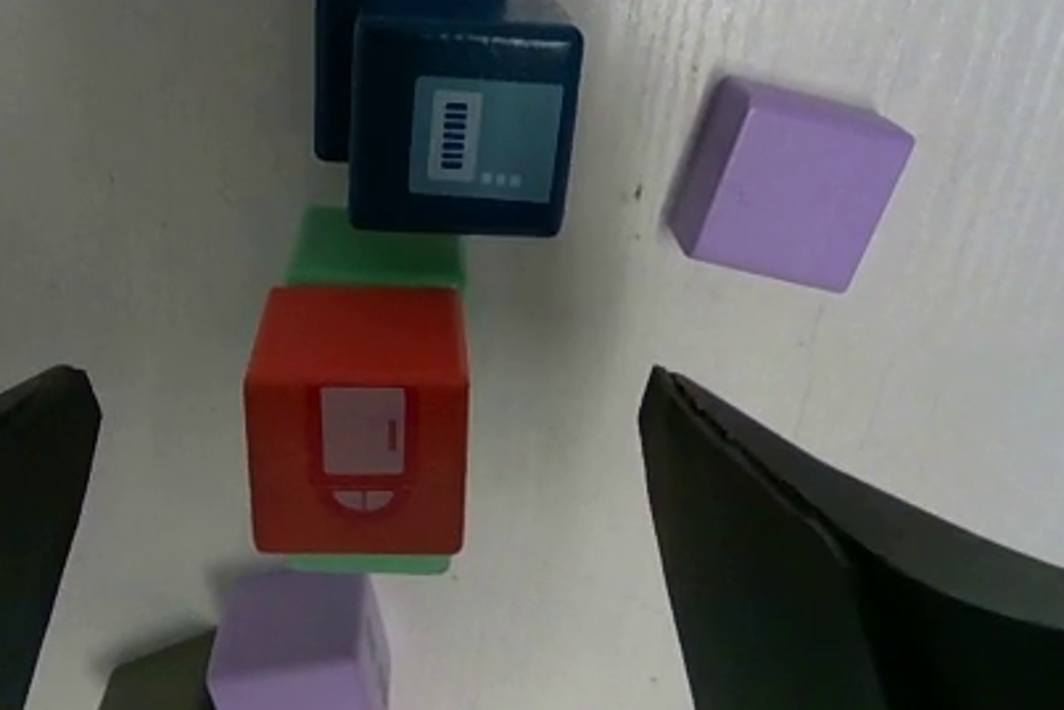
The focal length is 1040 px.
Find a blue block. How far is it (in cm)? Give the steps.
Location: (465, 77)
Opposite edges: (351, 107), (573, 118)
Apparent size = √((573 - 351)² + (118 - 107)²) = 222 px
Physical size ≈ 2.9 cm
Depth = focal length · physical size / apparent size = 1040 · 2.9 / 222 = 13.6 cm
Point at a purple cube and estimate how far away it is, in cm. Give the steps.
Location: (788, 183)
Opposite edges: (693, 152), (877, 218)
Apparent size = √((877 - 693)² + (218 - 152)²) = 195 px
Physical size ≈ 3.3 cm
Depth = focal length · physical size / apparent size = 1040 · 3.3 / 195 = 17.6 cm
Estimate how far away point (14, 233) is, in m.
0.191
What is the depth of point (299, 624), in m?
0.206
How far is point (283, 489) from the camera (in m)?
0.142
